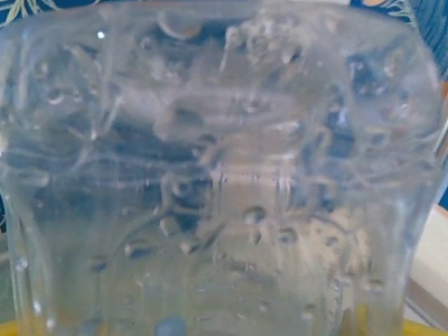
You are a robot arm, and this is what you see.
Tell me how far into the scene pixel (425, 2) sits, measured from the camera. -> 50.1 cm
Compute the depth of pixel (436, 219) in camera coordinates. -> 71.8 cm
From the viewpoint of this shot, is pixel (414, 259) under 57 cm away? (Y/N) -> N
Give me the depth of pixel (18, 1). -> 27.5 cm
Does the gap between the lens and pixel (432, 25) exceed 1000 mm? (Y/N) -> N
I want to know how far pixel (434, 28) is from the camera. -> 53.6 cm
